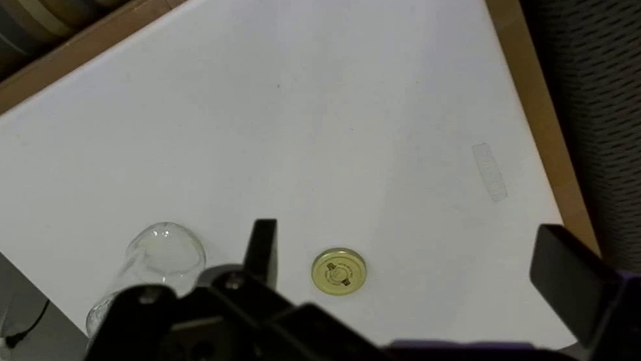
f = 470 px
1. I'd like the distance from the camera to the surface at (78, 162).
Somewhere near 517 mm.
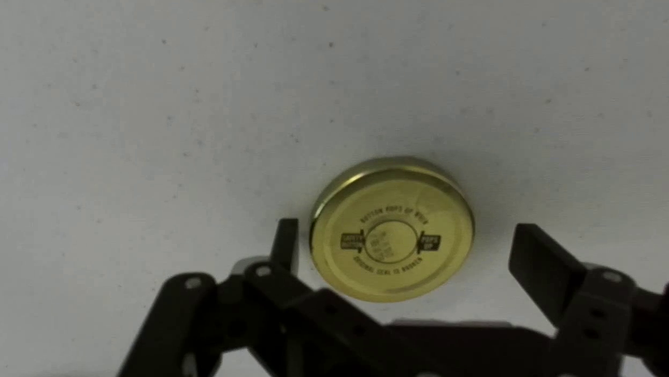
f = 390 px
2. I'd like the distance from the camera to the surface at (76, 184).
Somewhere near 151 mm.
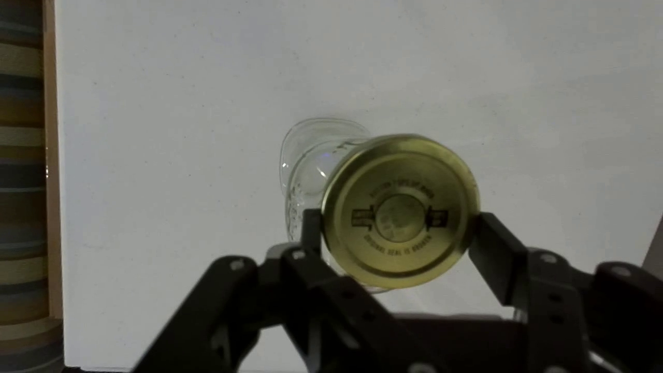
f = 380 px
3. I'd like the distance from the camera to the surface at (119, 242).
Somewhere near 337 mm.
